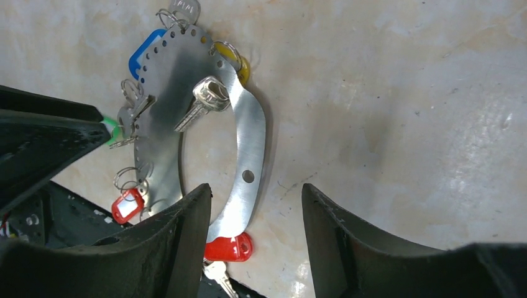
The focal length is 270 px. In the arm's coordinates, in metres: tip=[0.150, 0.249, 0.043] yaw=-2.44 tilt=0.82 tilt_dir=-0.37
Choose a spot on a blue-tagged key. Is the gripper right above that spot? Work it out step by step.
Blue-tagged key: pixel (136, 58)
Going straight down, the gripper lands at: (279, 174)
Offset right in the image: about -0.114 m
Offset up in the image: about 0.079 m
Image right, in the arm's axes = (cos(yaw), sin(yaw)) = (cos(-2.44), sin(-2.44)) = (-0.764, -0.645)
Image up, in the arm's axes = (-sin(yaw), cos(yaw)) = (0.645, -0.764)
Move = offset right * image right + offset up * image up = -0.114 * (-0.764, -0.645) + 0.079 * (0.645, -0.764) = (0.138, 0.013) m
New position = tip + move = (0.150, 0.249) + (0.138, 0.013) = (0.288, 0.262) m
Length of the move = sqrt(0.138^2 + 0.013^2) = 0.139 m
Lined up (within 0.02 m)? 0.139 >= 0.02, so no
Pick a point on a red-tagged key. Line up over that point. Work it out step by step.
Red-tagged key: pixel (227, 249)
Going straight down, the gripper lands at: (279, 174)
Offset right in the image: about -0.039 m
Offset up in the image: about -0.062 m
Image right, in the arm's axes = (cos(yaw), sin(yaw)) = (cos(-2.44), sin(-2.44)) = (-0.764, -0.645)
Image up, in the arm's axes = (-sin(yaw), cos(yaw)) = (0.645, -0.764)
Move = offset right * image right + offset up * image up = -0.039 * (-0.764, -0.645) + (-0.062) * (0.645, -0.764) = (-0.010, 0.073) m
New position = tip + move = (0.150, 0.249) + (-0.010, 0.073) = (0.140, 0.322) m
Length of the move = sqrt((-0.010)^2 + 0.073^2) = 0.074 m
Lined up to begin with (within 0.02 m)? 0.074 >= 0.02, so no
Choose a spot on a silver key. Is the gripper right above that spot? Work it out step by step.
Silver key: pixel (209, 91)
Going straight down, the gripper lands at: (279, 174)
Offset right in the image: about -0.046 m
Offset up in the image: about 0.054 m
Image right, in the arm's axes = (cos(yaw), sin(yaw)) = (cos(-2.44), sin(-2.44)) = (-0.764, -0.645)
Image up, in the arm's axes = (-sin(yaw), cos(yaw)) = (0.645, -0.764)
Move = offset right * image right + offset up * image up = -0.046 * (-0.764, -0.645) + 0.054 * (0.645, -0.764) = (0.070, -0.012) m
New position = tip + move = (0.150, 0.249) + (0.070, -0.012) = (0.220, 0.237) m
Length of the move = sqrt(0.070^2 + (-0.012)^2) = 0.071 m
Lined up (within 0.02 m)? 0.071 >= 0.02, so no
